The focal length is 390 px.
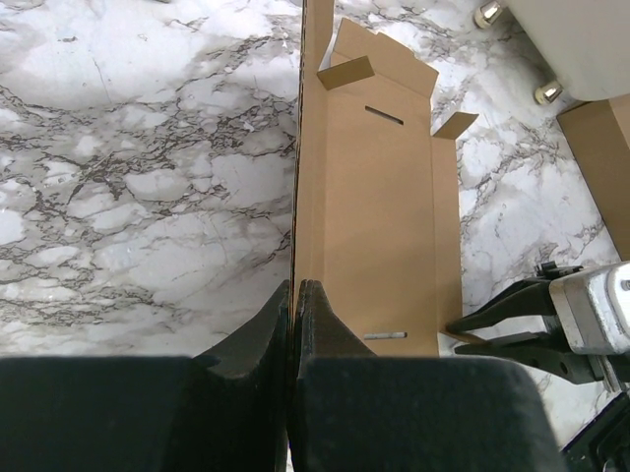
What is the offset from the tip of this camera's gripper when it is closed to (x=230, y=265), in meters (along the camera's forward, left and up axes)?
(0.130, 0.056, 0.001)

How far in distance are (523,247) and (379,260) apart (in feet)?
0.72

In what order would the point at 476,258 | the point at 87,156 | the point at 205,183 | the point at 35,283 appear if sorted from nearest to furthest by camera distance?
the point at 35,283 < the point at 87,156 < the point at 205,183 < the point at 476,258

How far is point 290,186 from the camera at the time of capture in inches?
12.24

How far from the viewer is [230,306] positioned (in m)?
0.28

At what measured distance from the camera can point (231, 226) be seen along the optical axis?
28.3 cm

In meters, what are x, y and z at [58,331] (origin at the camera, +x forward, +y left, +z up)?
(0.226, 0.154, -0.054)

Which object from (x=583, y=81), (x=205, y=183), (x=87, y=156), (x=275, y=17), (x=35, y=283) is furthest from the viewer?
(x=583, y=81)

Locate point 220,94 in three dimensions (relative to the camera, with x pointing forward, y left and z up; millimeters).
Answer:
(294, 75, 112)

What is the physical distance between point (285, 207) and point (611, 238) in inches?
19.08

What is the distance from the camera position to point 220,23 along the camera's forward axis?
0.991ft

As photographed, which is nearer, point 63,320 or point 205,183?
point 63,320

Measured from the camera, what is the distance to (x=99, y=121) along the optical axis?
9.92 inches

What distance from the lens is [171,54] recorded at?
0.921 feet

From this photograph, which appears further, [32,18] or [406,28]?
[406,28]

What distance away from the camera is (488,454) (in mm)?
29

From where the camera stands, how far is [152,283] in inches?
9.96

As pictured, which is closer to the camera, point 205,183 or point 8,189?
point 8,189

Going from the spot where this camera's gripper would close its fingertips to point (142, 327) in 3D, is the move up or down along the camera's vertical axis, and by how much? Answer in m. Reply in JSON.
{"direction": "down", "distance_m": 0.037}

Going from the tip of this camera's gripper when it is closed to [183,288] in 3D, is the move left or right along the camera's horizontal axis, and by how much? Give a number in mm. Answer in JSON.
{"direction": "left", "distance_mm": 85}

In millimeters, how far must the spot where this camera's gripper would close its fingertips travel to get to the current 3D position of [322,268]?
134

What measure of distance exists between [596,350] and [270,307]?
0.19 meters

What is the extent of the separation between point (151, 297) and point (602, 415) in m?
0.53

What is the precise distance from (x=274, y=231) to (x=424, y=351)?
0.543 feet

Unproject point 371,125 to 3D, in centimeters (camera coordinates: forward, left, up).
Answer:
(32.5, -4.5, 9.8)

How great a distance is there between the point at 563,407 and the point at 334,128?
1.320 feet

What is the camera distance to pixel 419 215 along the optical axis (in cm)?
34.3
